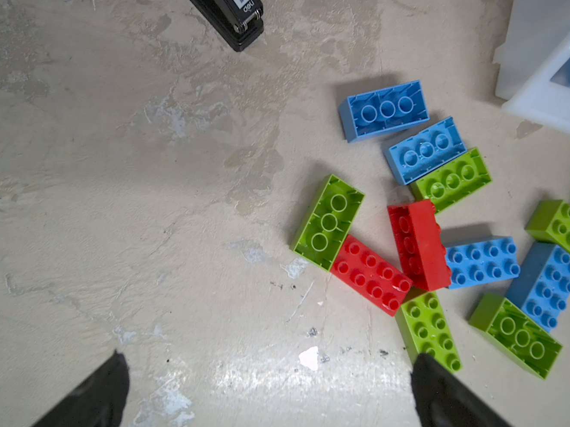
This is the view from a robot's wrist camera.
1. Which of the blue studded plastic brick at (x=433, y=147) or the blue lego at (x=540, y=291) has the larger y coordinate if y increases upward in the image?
The blue studded plastic brick
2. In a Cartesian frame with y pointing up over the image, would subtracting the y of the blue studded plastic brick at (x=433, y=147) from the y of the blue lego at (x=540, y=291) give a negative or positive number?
Negative
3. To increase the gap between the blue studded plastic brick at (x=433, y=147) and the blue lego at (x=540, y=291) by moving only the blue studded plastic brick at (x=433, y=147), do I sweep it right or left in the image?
Left
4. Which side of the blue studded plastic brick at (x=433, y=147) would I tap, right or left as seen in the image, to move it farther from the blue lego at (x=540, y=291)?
Right
